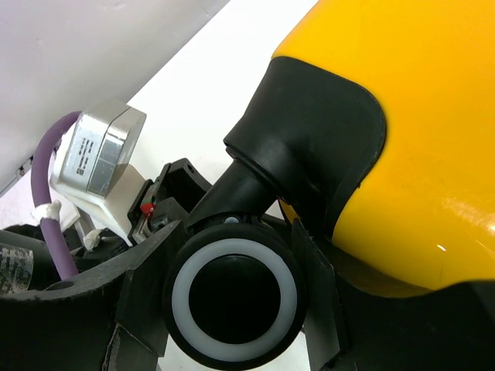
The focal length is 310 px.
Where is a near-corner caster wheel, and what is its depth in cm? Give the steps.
Pixel: (234, 291)
Opposite edges: (163, 296), (305, 296)
Size in pixels = 305 - 163 = 142 px
True size ≈ 4.9 cm
Depth = focal length × true size / size in pixels = 310 × 4.9 / 142 = 10.7 cm
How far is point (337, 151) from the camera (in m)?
0.111
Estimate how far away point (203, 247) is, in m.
0.106
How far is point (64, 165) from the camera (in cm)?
15.2
